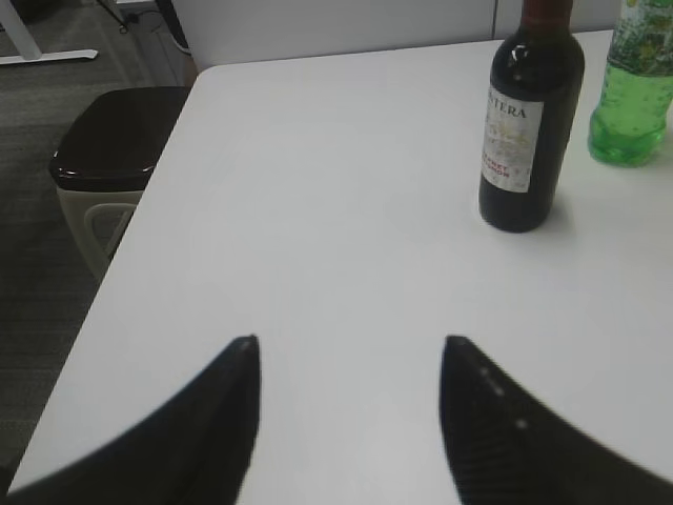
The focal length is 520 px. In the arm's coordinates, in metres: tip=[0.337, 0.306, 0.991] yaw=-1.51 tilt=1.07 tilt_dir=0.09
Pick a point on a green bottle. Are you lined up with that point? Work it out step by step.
Green bottle: at (633, 95)
Going straight down, the gripper lands: below the image
Error right in the image ≈ 0.239 m
Error up in the image ≈ 0.331 m
Image right, in the arm's axes = (cos(yaw), sin(yaw)) = (cos(-1.51), sin(-1.51)) = (0.061, -0.998)
Image up, in the arm's axes = (-sin(yaw), cos(yaw)) = (0.998, 0.061)
Move = error right · image right + error up · image up = 0.239 · (0.061, -0.998) + 0.331 · (0.998, 0.061) = (0.345, -0.218) m
New position = tip + move = (0.337, 0.306) + (0.345, -0.218) = (0.682, 0.088) m
Length of the move = √(0.345² + (-0.218)²) = 0.408 m
Lined up (within 0.02 m)? 0.408 ≥ 0.02, so no
